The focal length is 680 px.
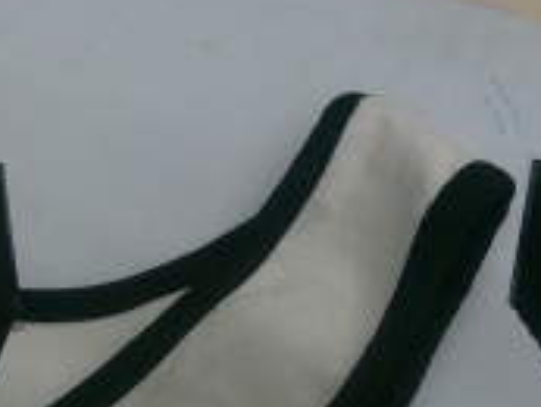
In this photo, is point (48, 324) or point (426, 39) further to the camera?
point (426, 39)

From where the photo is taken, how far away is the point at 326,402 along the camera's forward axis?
0.520ft

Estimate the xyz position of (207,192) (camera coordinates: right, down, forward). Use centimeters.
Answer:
(-1.8, -0.3, 19.0)

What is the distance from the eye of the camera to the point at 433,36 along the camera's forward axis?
22.0 cm

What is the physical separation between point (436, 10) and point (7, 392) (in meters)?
0.172

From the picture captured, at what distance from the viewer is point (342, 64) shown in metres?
0.215

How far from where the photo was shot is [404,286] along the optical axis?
0.164m

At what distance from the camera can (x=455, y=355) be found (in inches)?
6.48

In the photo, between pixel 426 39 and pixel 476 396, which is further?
pixel 426 39

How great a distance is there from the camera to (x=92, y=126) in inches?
8.03

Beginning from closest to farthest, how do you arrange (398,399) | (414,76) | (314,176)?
1. (398,399)
2. (314,176)
3. (414,76)

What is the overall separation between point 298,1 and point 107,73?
2.69 inches

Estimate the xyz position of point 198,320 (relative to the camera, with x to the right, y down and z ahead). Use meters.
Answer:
(-0.018, 0.029, 0.169)

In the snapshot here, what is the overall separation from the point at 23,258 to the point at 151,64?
0.251 feet

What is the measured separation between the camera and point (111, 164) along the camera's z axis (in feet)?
0.643

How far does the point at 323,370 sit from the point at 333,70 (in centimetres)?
9.6

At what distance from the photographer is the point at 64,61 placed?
21.9 centimetres

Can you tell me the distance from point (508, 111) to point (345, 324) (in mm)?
82

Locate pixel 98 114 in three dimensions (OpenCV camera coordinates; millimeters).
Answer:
(-53, -28, 206)

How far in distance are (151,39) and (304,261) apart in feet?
0.316

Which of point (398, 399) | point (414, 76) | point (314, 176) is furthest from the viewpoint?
point (414, 76)

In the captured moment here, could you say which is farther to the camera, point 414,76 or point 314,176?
point 414,76

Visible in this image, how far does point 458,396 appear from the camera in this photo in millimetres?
160
